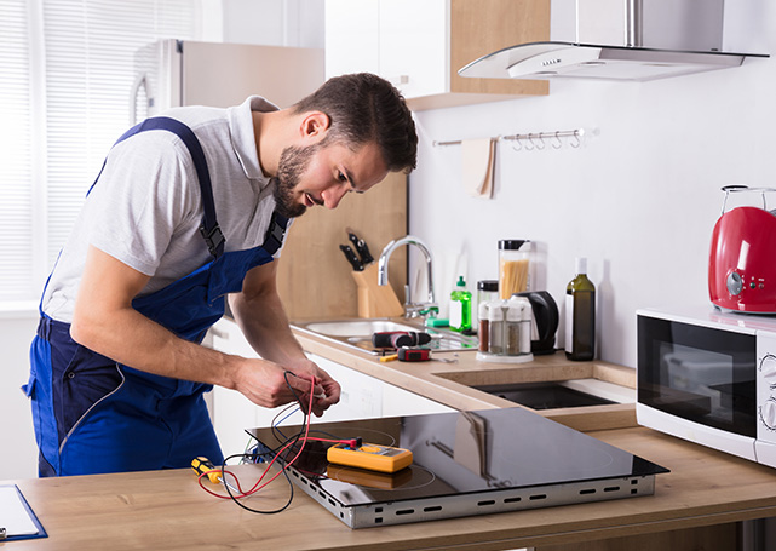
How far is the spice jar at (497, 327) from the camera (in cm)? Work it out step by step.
Edges: (496, 301), (497, 355)
True size ≈ 14.3 cm
Size in pixels = √((497 - 496)² + (355 - 301)²) = 54 px
Focal length ≈ 900 px
Distance from the camera = focal length · true size / size in pixels = 900 · 14.3 / 54 = 238.3 cm
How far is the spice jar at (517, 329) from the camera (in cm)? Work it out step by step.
Edges: (518, 296), (517, 356)
True size ≈ 15.6 cm
Size in pixels = √((518 - 517)² + (356 - 296)²) = 60 px
Distance from the camera = focal length · true size / size in pixels = 900 · 15.6 / 60 = 234.0 cm
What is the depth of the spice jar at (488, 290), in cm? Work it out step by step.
Edges: (487, 279), (487, 301)
True size ≈ 6.6 cm
Size in pixels = 301 - 279 = 22 px
Distance from the camera = focal length · true size / size in pixels = 900 · 6.6 / 22 = 270.0 cm
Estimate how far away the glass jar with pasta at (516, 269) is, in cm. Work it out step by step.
Edges: (507, 239), (507, 299)
True size ≈ 18.2 cm
Size in pixels = 299 - 239 = 60 px
Distance from the camera = focal length · true size / size in pixels = 900 · 18.2 / 60 = 273.0 cm
